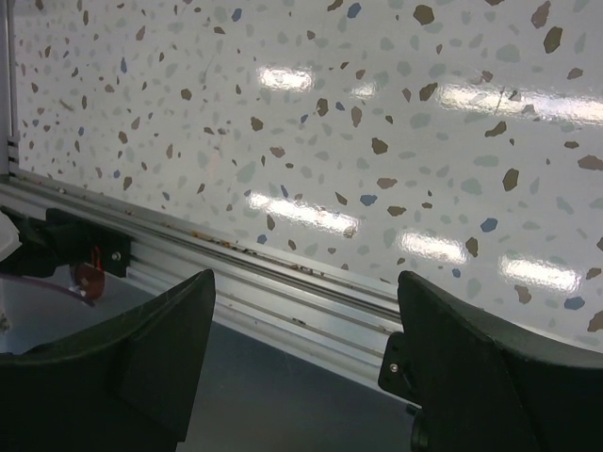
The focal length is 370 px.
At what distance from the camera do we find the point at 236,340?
505mm

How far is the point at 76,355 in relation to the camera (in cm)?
6.2

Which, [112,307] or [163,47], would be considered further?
[112,307]

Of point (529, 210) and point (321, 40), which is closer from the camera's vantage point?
point (529, 210)

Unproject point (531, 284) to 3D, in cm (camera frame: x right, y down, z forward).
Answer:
(20.9, 5.0, 34.5)

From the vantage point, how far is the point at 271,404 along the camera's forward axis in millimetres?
497

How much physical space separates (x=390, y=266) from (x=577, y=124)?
21.0cm

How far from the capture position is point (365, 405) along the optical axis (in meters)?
0.437

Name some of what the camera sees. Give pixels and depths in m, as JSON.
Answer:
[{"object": "glossy speckled table", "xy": [377, 94], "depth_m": 0.378}]

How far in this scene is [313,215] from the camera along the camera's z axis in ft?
1.413

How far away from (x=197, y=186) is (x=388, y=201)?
0.258 meters

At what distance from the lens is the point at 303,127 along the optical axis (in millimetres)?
418

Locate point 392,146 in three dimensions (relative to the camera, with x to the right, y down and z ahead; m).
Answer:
(0.086, -0.088, 0.380)

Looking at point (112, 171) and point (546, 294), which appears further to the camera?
point (112, 171)

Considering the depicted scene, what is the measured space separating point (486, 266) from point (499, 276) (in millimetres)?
15

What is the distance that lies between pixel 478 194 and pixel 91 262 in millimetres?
566

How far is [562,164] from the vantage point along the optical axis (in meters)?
0.320

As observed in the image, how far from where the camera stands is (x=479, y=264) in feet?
1.187
